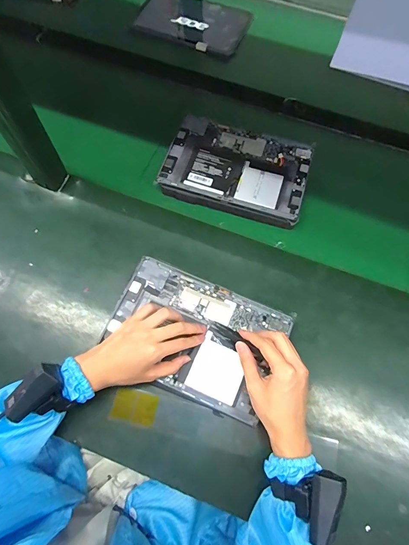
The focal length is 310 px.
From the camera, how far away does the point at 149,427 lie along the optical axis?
0.43m

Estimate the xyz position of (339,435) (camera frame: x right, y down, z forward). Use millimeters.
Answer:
(194, 235, 442)

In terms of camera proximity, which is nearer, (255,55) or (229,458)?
(229,458)

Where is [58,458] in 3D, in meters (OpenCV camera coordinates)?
(-0.244, 0.310, 0.508)

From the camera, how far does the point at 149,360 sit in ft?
1.31

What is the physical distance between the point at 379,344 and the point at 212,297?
26.8 centimetres

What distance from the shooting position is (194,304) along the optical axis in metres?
0.48

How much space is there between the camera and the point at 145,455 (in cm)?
41.5

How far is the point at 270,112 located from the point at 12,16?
683mm

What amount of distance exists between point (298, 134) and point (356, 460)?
0.60m

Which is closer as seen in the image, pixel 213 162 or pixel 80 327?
pixel 80 327

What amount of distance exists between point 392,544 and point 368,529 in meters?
0.04

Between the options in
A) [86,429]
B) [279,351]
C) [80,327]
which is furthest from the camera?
[80,327]

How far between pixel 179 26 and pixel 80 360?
0.79m

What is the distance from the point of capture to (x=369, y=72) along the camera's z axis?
0.56 metres

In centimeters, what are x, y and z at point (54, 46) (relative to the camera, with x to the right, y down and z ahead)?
(-35.8, -53.8, 77.1)

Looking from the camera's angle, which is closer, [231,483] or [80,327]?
[231,483]

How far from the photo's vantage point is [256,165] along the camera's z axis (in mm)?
578

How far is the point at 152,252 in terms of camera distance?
1.733 feet

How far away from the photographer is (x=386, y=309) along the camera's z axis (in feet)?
1.62

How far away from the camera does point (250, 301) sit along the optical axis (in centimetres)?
48.6

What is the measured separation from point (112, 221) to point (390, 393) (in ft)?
1.73

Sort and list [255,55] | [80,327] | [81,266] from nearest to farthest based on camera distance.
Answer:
1. [80,327]
2. [81,266]
3. [255,55]
